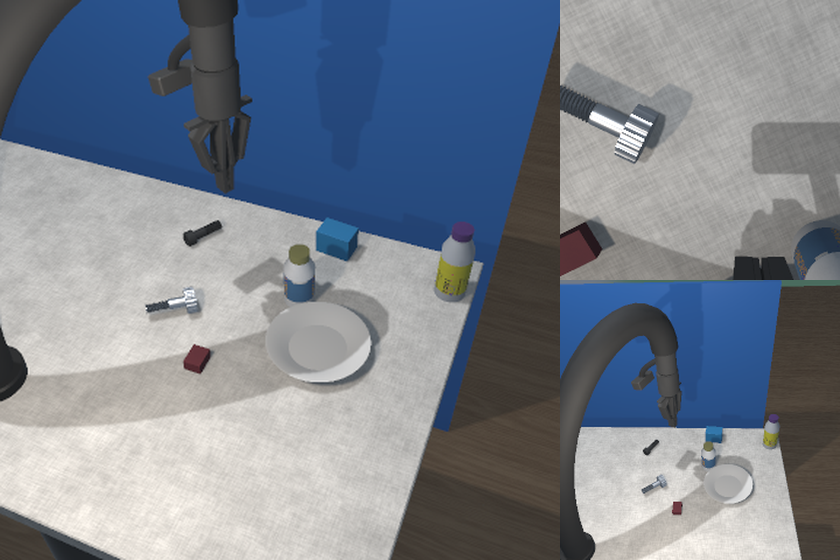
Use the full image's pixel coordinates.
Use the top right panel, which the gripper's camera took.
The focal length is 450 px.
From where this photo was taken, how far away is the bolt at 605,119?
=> 30.1 cm
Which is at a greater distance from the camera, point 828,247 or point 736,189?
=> point 736,189
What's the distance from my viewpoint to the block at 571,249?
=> 32.9 cm
